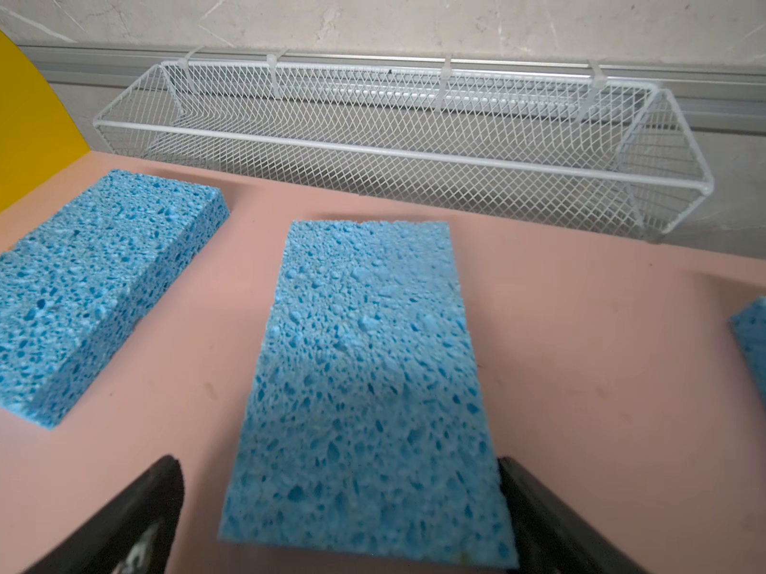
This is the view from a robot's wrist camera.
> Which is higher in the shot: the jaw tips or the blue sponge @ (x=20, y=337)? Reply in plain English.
The blue sponge @ (x=20, y=337) is higher in the shot.
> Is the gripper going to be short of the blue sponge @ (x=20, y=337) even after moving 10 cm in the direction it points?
no
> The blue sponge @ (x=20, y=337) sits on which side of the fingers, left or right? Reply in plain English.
To bring the tool in line with the blue sponge @ (x=20, y=337), nudge it left.
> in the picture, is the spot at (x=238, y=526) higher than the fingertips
No.
